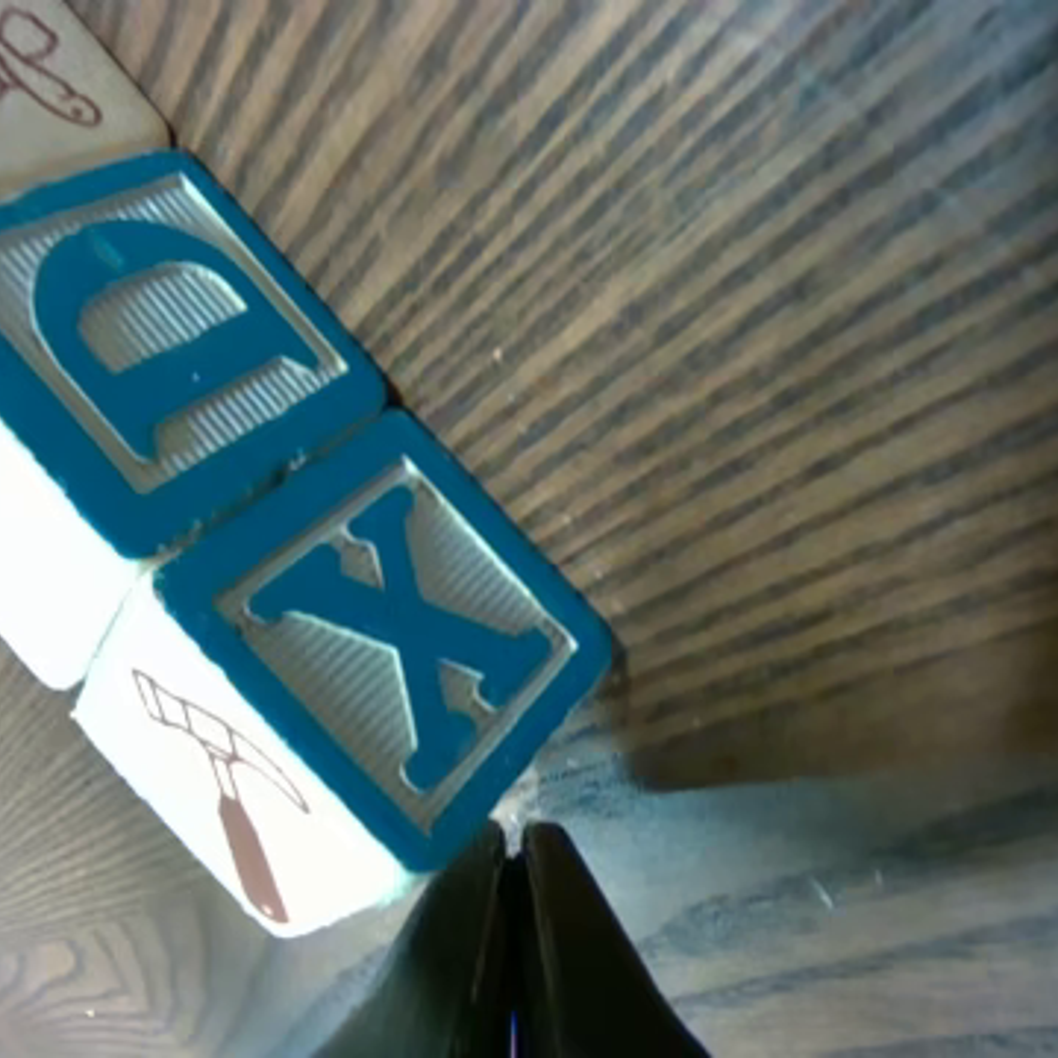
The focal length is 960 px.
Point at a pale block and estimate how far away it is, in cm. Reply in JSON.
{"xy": [362, 621], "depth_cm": 7.5}
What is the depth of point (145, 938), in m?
0.24
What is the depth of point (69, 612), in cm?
7.7
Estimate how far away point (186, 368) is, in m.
0.07
